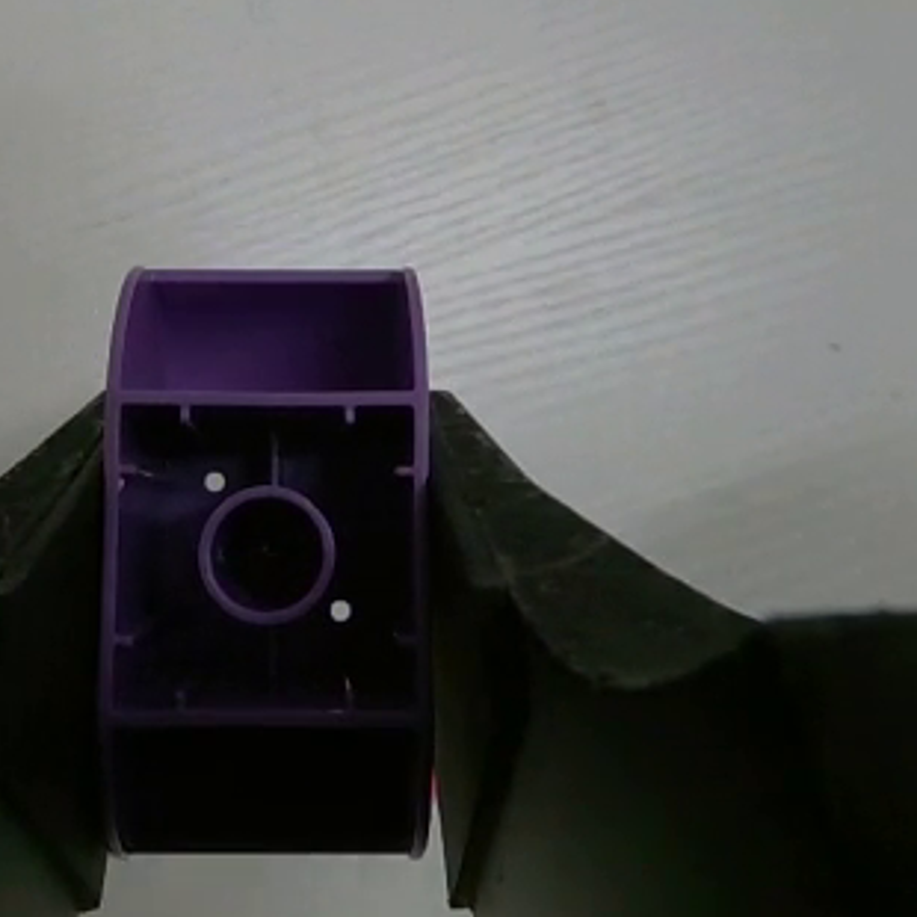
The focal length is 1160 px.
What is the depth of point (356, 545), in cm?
11.9
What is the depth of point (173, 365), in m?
0.136
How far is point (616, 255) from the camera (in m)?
0.236
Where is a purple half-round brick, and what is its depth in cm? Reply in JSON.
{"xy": [235, 670], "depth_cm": 11.5}
